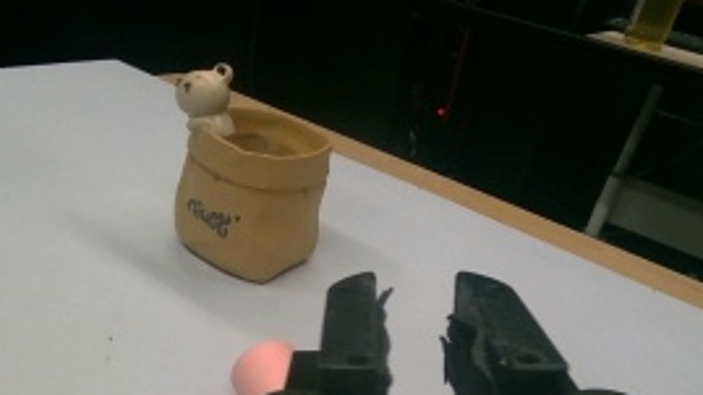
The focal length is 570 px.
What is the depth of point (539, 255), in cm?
42.0
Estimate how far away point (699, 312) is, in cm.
38.9
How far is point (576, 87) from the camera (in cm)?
155.2
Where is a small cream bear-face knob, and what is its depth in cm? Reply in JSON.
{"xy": [205, 85], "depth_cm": 28.5}
